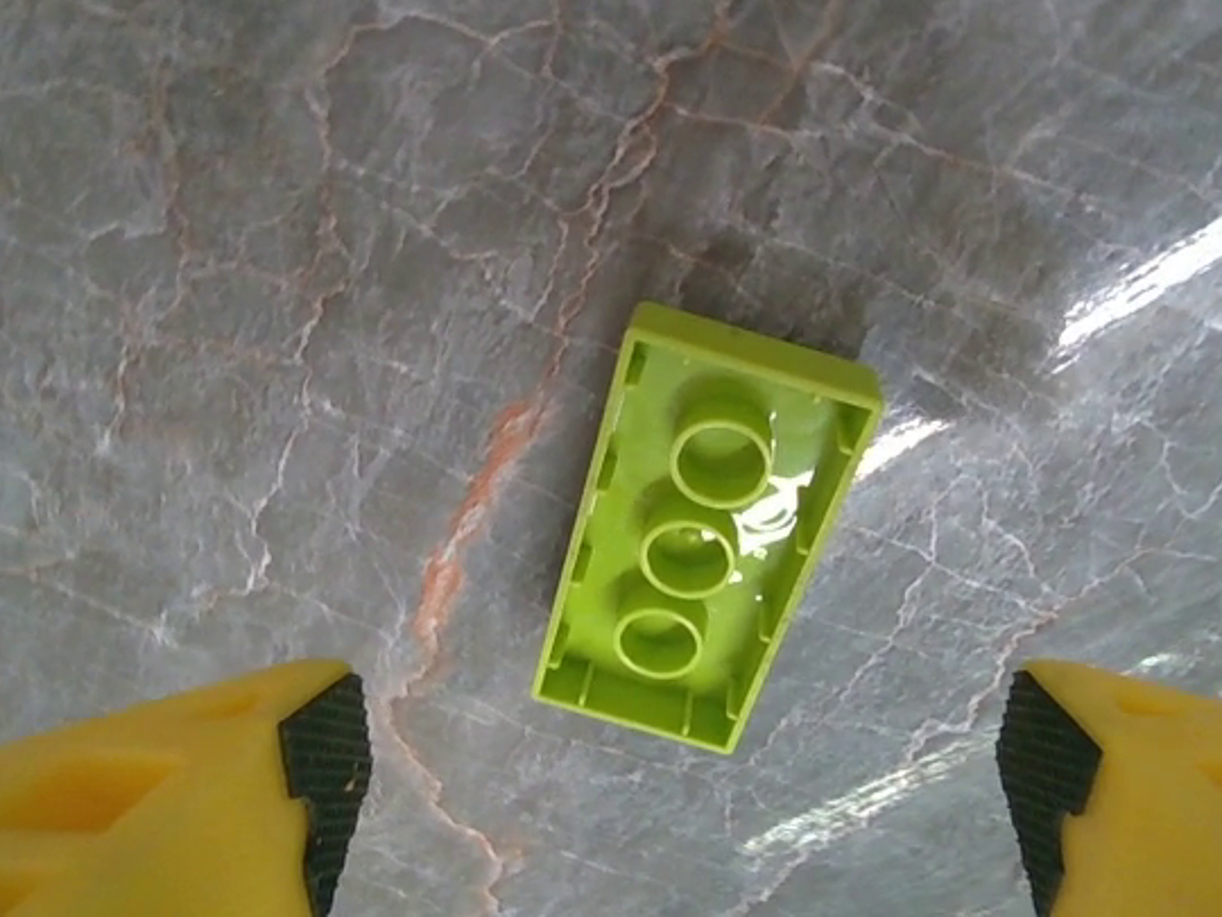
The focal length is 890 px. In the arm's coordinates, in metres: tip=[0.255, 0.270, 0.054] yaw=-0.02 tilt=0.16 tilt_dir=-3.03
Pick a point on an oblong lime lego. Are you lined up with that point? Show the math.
Oblong lime lego: at (709, 526)
Going straight down, the gripper lands at: (714, 539)
Offset right in the image ≈ -0.001 m
Offset up in the image ≈ 0.002 m
Image right, in the arm's axes = (cos(yaw), sin(yaw)) = (cos(-0.02), sin(-0.02)) = (1.000, -0.020)
Image up, in the arm's axes = (-sin(yaw), cos(yaw)) = (0.020, 1.000)
Move = offset right × image right + offset up × image up = -0.001 × (1.000, -0.020) + 0.002 × (0.020, 1.000) = (-0.001, 0.002) m
New position = tip + move = (0.255, 0.270) + (-0.001, 0.002) = (0.254, 0.272) m
Length of the move = √((-0.001)² + 0.002²) = 0.002 m
Lined up (within 0.02 m)? 0.002 < 0.02, so yes
